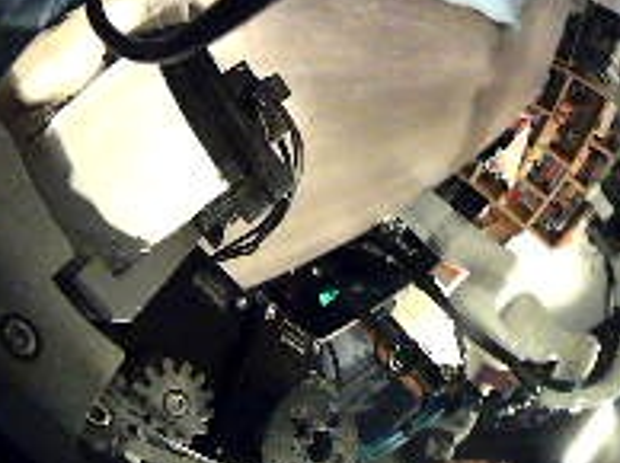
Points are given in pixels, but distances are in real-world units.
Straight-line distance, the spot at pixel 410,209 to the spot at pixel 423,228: 4.8 centimetres.
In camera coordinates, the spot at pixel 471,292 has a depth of 39.8 centimetres.
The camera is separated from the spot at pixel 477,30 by 14.8 centimetres.
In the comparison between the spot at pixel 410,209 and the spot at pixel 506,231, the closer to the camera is the spot at pixel 410,209.
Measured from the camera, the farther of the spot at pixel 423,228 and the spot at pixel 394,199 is the spot at pixel 423,228.
